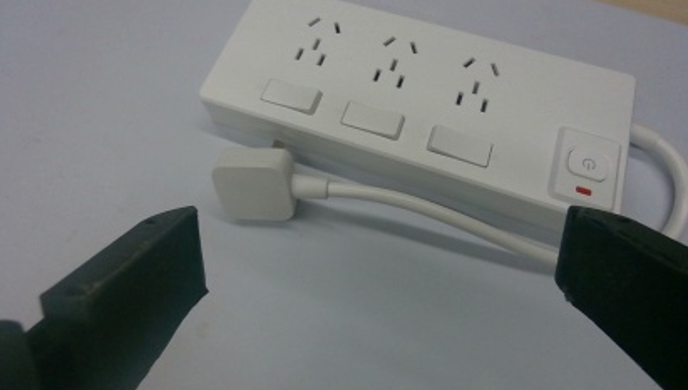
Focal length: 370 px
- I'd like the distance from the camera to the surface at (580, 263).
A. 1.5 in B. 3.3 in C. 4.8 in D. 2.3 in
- B
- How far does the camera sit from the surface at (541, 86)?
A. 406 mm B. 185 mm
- B
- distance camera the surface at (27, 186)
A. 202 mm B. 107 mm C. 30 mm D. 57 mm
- A
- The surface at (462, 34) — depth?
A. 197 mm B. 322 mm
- A
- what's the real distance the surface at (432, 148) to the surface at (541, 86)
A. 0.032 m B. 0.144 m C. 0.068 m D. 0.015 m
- C
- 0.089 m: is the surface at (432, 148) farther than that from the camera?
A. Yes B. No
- A
